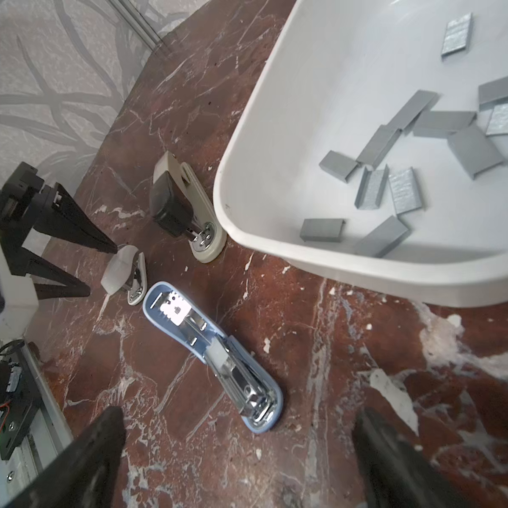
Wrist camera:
1. Which side border of the image, right or left, has more space between it and the small white stapler at x=120, y=268?
Right
2. If the gripper moved a little to the right in this view, would it get closer to the small white stapler at x=120, y=268?
No
3. If the picture loses rows of pixels from its top, does the blue stapler at x=212, y=356 outlast the small white stapler at x=120, y=268?
Yes
